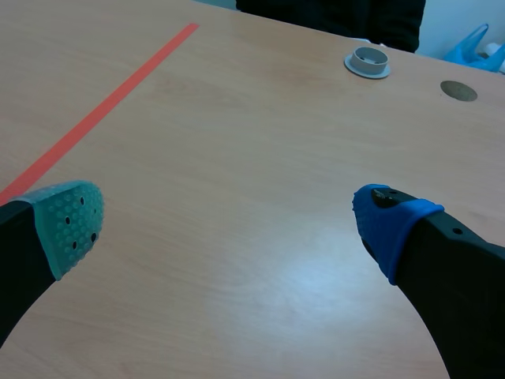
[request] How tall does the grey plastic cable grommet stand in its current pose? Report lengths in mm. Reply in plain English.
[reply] In this pose, the height of the grey plastic cable grommet is 20 millimeters.
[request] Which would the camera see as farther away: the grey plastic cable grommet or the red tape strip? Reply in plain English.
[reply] Measured from the camera, the farther of the grey plastic cable grommet and the red tape strip is the grey plastic cable grommet.
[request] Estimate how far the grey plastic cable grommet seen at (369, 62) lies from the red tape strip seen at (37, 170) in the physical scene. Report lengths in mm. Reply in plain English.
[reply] The distance separating the red tape strip seen at (37, 170) and the grey plastic cable grommet seen at (369, 62) is roughly 495 millimeters.
